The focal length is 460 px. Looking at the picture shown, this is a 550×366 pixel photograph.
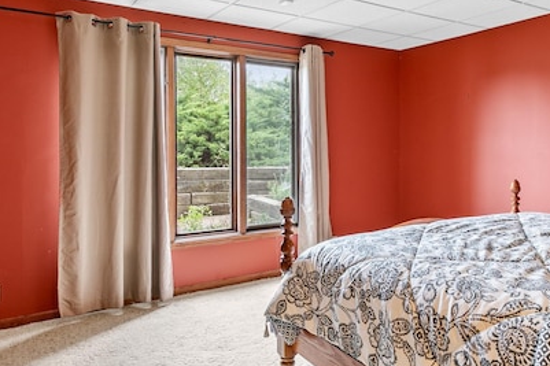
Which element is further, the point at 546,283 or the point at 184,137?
the point at 184,137

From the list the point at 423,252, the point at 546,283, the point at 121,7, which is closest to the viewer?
the point at 546,283

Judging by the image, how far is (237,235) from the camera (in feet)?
14.0

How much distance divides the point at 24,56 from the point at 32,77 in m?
0.15

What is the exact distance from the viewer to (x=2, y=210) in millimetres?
3362

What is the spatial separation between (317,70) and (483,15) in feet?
5.10

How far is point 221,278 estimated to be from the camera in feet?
13.8

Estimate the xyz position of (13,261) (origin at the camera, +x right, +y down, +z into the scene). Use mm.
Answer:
(-1834, 537, 3420)

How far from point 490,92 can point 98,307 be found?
3785 millimetres

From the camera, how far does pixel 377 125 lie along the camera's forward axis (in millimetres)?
4939

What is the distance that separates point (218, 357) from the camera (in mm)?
2852

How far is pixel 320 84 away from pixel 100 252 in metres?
2.42

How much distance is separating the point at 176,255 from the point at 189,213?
40 centimetres

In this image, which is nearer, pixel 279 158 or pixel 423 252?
pixel 423 252

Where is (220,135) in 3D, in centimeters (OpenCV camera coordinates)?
(-50, -45, 423)

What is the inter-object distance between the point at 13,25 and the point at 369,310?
3.09 metres

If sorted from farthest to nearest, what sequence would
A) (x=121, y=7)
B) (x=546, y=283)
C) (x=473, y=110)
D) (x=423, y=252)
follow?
(x=473, y=110), (x=121, y=7), (x=423, y=252), (x=546, y=283)

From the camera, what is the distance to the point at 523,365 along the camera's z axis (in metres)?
1.30

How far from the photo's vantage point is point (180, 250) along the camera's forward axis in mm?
4006

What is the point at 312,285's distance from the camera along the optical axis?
224 centimetres

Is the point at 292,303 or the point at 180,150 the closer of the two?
the point at 292,303

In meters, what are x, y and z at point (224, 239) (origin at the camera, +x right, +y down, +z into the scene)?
(-0.44, 0.49, 4.18)

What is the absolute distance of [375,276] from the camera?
1.90 metres
